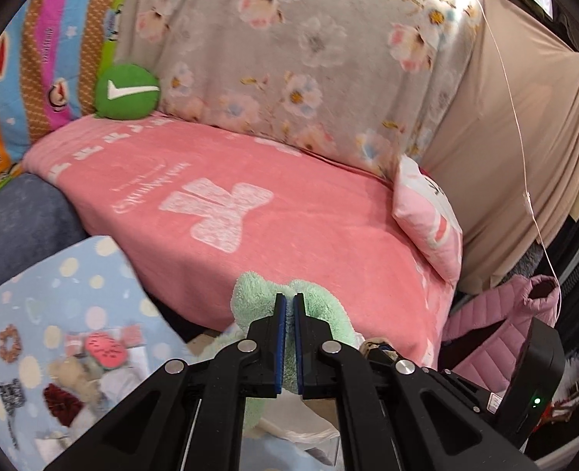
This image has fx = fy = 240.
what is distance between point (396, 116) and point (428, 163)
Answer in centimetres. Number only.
22.8
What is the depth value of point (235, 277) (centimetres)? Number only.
43.2
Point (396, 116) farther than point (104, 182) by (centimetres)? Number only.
27.0
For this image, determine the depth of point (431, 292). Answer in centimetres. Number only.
69.3
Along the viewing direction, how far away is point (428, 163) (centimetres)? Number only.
80.5
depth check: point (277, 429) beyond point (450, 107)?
nope
